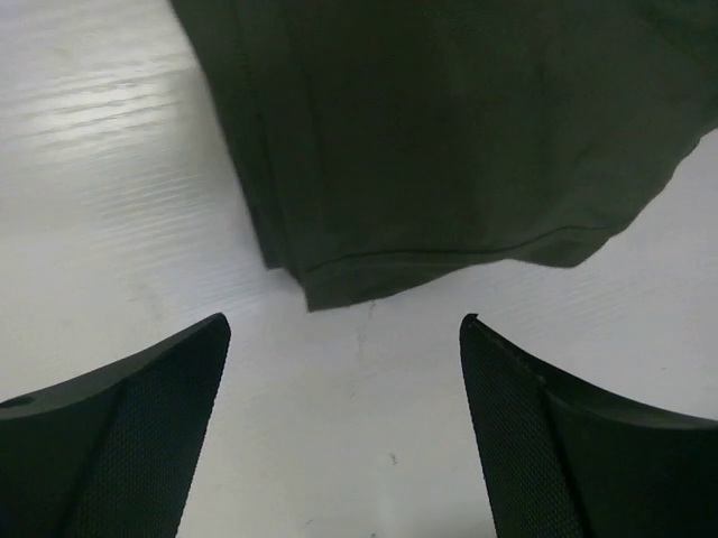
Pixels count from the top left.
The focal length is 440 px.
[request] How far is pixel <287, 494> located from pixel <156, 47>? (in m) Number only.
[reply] 0.268
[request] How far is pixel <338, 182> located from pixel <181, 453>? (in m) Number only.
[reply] 0.109
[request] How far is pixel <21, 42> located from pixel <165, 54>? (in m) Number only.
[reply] 0.048
